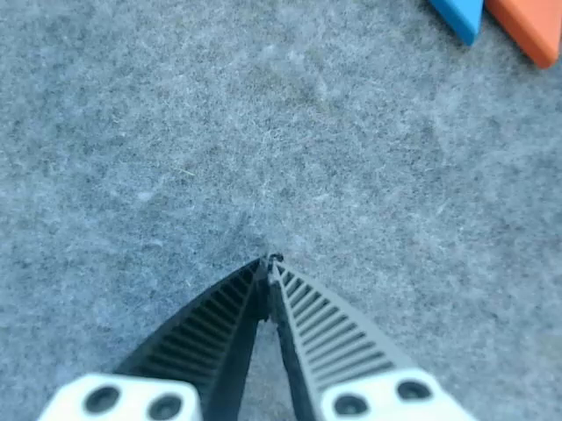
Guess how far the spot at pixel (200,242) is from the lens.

Around 13.4 cm.

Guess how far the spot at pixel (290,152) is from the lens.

Around 13.5 cm.

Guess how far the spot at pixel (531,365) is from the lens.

Around 12.4 cm.

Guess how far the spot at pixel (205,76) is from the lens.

Around 13.9 cm.

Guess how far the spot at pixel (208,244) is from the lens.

Around 13.4 cm.

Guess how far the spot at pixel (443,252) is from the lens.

Around 12.9 cm.

